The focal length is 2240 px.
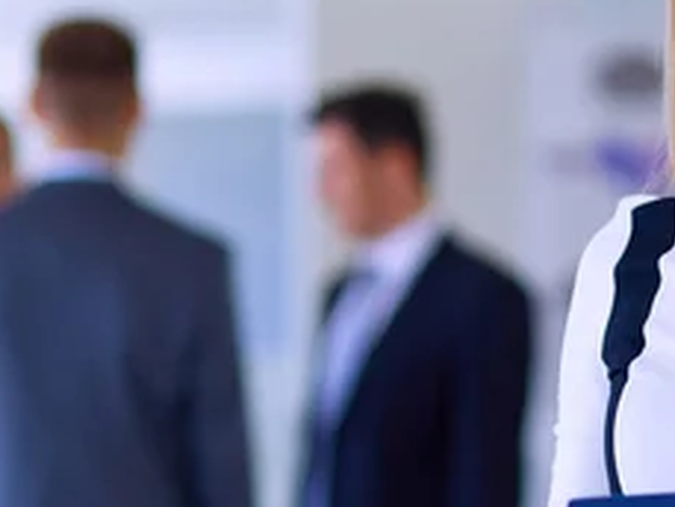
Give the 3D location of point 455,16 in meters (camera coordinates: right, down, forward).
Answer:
(0.37, -0.75, 7.13)

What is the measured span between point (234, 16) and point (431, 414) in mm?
10389

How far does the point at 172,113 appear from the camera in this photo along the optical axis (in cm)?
1448

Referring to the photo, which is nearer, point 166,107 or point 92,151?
point 92,151

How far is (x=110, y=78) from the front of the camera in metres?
3.89

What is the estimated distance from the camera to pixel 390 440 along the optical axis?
401cm

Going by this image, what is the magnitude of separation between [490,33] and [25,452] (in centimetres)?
372

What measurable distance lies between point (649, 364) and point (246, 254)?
11.6 m

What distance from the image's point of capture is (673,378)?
62.7 inches

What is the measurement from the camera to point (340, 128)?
439cm

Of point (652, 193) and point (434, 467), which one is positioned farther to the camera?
point (434, 467)

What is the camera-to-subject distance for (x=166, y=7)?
14188 mm

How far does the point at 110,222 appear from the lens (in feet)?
12.3

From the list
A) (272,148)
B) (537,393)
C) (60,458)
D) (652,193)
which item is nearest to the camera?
(652,193)

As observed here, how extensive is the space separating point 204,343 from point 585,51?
333 cm

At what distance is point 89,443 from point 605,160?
3396 mm

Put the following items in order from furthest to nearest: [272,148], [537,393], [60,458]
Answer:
[272,148]
[537,393]
[60,458]

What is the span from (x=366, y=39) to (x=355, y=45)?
42 mm

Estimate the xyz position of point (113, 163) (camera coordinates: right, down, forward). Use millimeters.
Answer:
(-382, -153, 3836)

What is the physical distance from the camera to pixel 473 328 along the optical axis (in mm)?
4002

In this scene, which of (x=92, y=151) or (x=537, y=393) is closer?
(x=92, y=151)

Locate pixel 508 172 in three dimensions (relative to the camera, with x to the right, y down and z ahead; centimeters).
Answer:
(54, -26, 713)

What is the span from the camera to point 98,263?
12.1 feet
